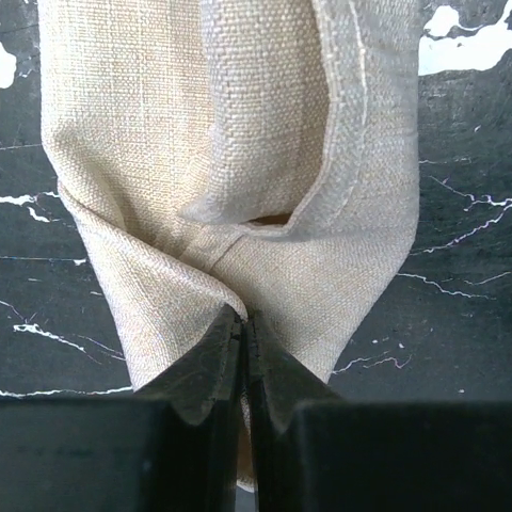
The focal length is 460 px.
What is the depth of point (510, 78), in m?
0.126
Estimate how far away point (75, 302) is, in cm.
16.4
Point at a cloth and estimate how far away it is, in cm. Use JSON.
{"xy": [229, 106], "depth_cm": 8.9}
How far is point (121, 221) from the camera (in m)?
0.136
